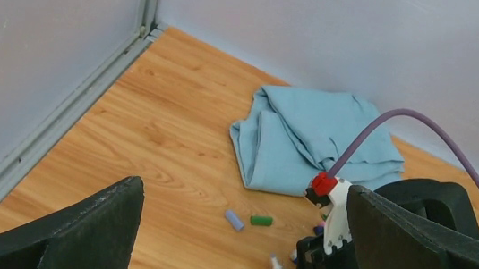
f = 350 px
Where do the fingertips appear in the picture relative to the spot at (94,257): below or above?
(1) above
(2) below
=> (1)
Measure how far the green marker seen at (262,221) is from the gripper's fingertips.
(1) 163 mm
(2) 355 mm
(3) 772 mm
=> (2)
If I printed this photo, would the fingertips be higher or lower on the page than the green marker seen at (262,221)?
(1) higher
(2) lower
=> (1)
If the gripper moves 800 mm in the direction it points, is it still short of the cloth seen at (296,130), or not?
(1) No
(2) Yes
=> (1)
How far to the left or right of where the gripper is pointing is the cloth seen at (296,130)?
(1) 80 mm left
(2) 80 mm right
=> (2)
